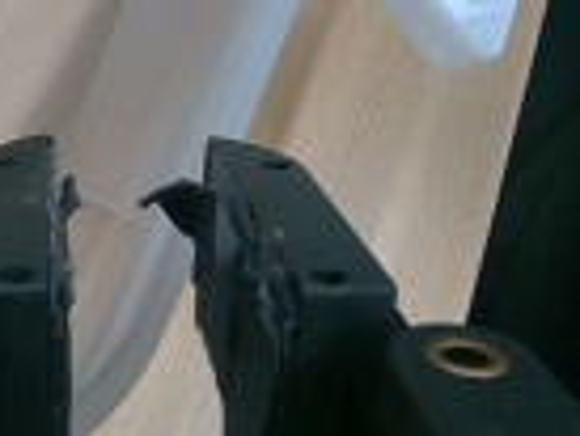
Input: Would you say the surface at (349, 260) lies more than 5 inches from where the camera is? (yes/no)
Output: no
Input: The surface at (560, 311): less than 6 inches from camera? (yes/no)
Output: no
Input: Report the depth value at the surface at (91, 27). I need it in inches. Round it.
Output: 9
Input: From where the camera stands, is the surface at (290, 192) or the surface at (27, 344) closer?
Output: surface at (27, 344)
